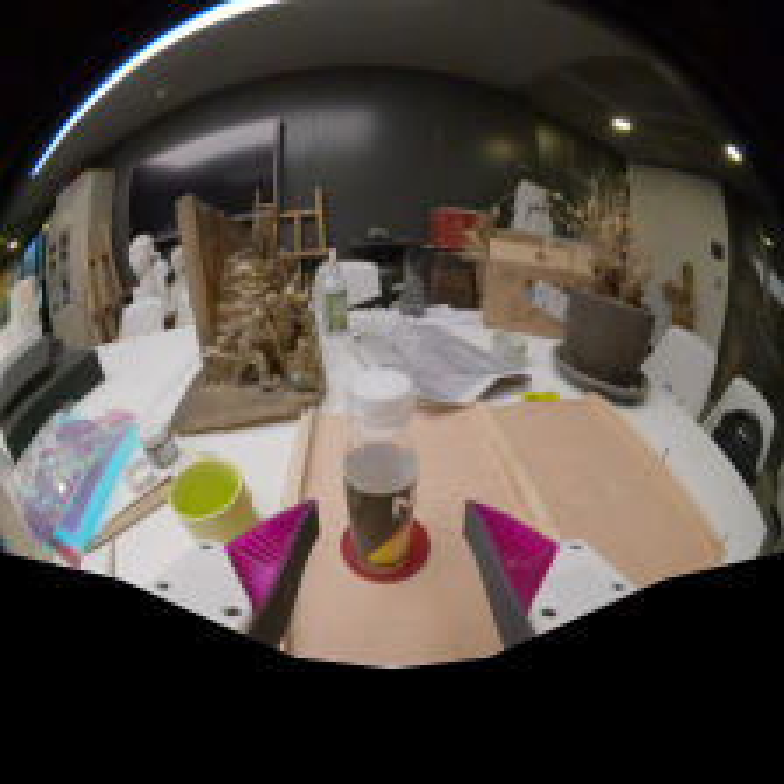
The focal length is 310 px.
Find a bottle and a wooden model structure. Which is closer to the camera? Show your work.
Bottle: pixel (379, 460), depth ≈ 18.2 cm
Wooden model structure: pixel (257, 334), depth ≈ 45.4 cm
Depths: 18.2 < 45.4
Closer: bottle
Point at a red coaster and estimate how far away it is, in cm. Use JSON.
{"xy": [421, 544], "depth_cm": 28.1}
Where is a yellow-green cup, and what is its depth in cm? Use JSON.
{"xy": [208, 495], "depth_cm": 26.3}
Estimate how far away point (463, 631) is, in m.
0.195
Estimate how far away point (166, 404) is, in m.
0.500
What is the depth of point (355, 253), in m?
2.204
